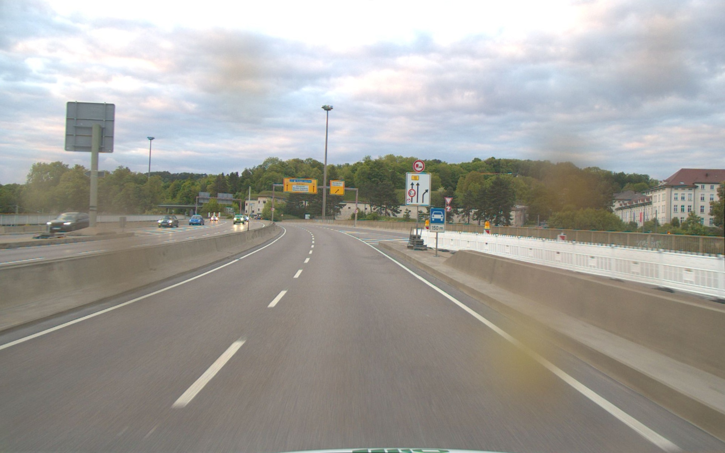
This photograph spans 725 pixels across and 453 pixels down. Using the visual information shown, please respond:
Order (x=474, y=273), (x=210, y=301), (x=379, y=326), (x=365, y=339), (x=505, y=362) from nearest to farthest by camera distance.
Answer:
1. (x=505, y=362)
2. (x=365, y=339)
3. (x=379, y=326)
4. (x=210, y=301)
5. (x=474, y=273)

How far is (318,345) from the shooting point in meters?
7.75

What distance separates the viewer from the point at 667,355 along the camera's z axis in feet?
21.0

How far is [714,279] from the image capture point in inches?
583

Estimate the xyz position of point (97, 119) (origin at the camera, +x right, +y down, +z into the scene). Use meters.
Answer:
(-17.39, -6.31, 39.22)

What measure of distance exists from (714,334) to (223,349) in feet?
17.5

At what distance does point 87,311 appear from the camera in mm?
10638

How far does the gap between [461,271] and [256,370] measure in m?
11.5

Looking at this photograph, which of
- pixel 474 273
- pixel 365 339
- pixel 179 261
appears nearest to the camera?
pixel 365 339

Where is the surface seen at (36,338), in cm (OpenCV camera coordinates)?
(-436, 144, 802)

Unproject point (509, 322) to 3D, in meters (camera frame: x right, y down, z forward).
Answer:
(2.21, 1.49, 9.53)

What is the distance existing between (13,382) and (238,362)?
2.17 m

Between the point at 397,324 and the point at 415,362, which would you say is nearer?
the point at 415,362

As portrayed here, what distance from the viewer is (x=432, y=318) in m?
10.1

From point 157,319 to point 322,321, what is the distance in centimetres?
268

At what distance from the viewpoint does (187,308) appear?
11050 millimetres

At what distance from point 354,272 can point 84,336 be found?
11.8 meters

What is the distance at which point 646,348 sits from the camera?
6715 mm

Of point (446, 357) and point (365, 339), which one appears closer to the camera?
point (446, 357)

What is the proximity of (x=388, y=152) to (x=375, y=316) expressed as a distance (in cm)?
2080

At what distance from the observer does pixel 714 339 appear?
5828 millimetres

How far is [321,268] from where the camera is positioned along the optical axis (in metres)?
20.6

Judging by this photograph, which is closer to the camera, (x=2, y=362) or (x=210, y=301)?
(x=2, y=362)
